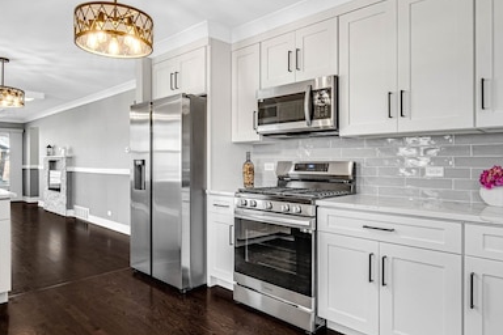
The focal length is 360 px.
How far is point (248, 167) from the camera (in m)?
3.74
